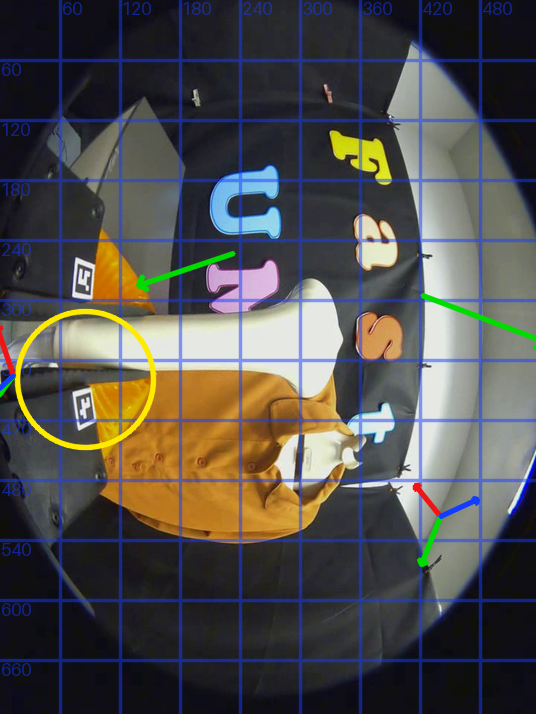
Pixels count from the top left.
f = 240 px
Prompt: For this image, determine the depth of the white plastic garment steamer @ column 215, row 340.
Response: 5.0 in.

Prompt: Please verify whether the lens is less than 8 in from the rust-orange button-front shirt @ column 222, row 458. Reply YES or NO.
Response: NO.

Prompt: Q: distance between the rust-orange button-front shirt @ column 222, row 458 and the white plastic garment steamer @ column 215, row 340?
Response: 12.7 in.

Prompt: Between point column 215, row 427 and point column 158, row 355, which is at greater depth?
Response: Point column 215, row 427.

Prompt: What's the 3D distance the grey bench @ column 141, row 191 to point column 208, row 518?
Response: 27.9 in.

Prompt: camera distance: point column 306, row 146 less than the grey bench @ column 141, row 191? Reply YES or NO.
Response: NO.

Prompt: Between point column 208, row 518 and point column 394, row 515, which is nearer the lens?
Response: Point column 208, row 518.

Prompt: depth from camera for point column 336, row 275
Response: 34.6 in.

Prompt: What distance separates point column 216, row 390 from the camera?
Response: 15.0 in.

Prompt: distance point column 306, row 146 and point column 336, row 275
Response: 24.6 in.

